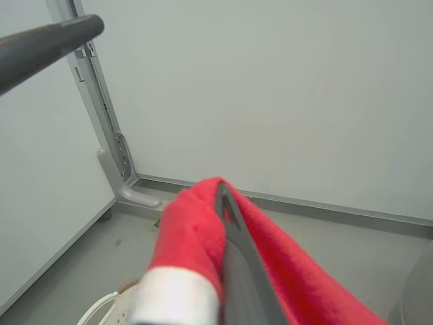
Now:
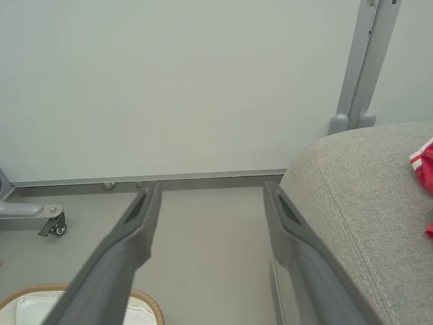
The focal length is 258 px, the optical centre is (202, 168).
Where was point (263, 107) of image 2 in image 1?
[413, 146]
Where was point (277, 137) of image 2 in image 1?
[421, 182]
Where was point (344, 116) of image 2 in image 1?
out of view
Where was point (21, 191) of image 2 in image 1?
[142, 182]
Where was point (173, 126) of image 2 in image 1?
[300, 150]
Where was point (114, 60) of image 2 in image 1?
[258, 80]
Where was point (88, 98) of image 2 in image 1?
[224, 112]
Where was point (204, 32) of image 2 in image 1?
[363, 60]
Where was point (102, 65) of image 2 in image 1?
[245, 83]
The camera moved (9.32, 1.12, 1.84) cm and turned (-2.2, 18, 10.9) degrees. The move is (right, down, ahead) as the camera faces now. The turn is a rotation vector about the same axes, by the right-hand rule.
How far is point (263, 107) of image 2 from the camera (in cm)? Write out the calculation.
Same point in image 1: (413, 146)
Lens distortion: too large to triangulate
Estimated depth ~ 60.6 cm
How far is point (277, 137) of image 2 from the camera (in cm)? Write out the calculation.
Same point in image 1: (421, 182)
Lens distortion: too large to triangulate
Estimated depth ~ 65.3 cm
